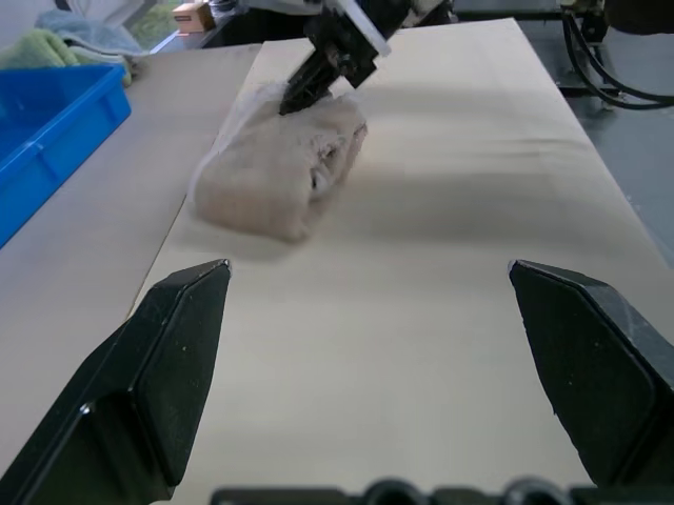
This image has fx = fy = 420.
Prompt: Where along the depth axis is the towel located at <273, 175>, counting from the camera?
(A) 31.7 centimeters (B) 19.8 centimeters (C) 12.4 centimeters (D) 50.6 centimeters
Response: A

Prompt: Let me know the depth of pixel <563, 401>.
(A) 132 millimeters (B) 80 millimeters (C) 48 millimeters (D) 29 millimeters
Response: B

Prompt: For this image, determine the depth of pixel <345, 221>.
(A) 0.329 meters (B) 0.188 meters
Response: A

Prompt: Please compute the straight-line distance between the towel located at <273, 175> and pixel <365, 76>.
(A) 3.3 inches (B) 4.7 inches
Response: B

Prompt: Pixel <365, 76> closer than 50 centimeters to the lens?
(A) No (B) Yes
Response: B

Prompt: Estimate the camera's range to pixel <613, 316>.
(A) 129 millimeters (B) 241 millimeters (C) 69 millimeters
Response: C

